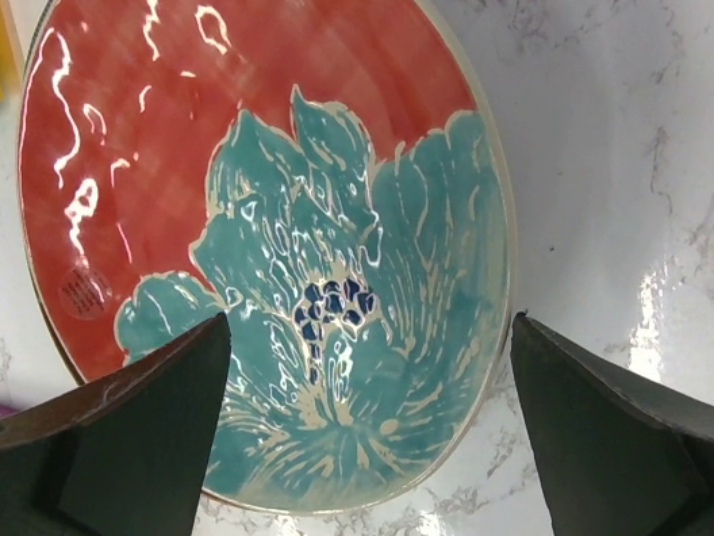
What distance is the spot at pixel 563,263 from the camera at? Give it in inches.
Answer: Approximately 7.6 inches.
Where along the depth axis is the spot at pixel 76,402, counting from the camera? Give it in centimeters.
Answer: Somewhere near 9.1 centimeters.
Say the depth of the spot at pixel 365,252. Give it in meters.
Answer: It's roughly 0.180 meters from the lens.
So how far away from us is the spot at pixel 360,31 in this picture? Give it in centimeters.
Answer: Estimated at 15.3 centimeters.
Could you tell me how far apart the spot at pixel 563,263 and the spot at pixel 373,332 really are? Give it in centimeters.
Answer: It's about 7.4 centimeters.
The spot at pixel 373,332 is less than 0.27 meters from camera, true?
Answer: Yes
